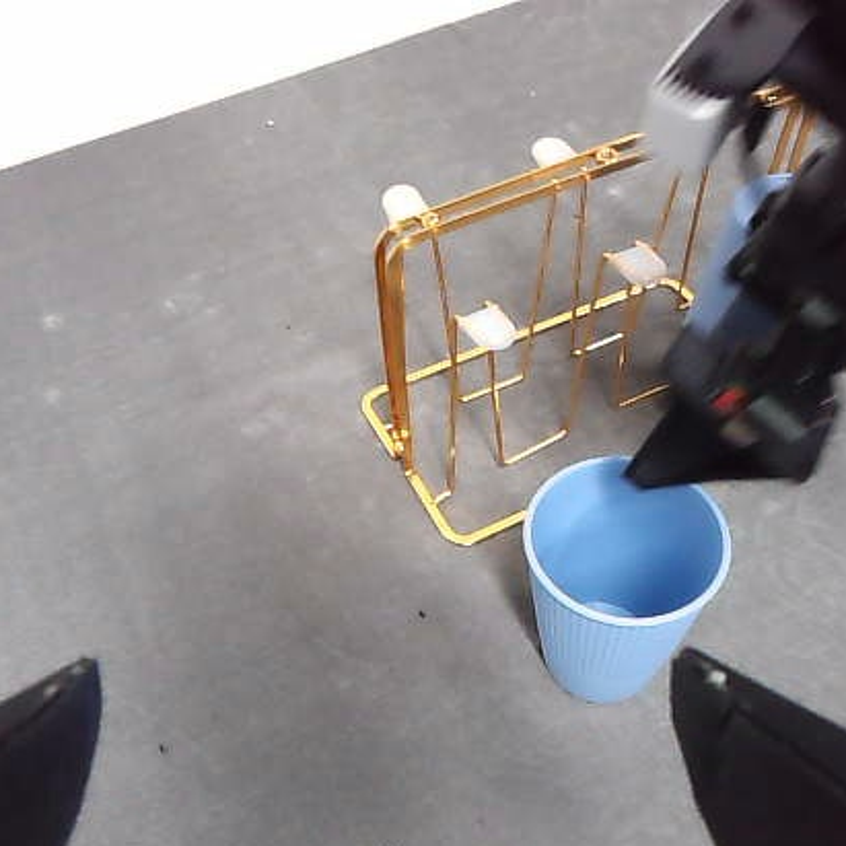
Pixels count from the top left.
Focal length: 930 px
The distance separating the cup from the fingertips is 0.352 meters.
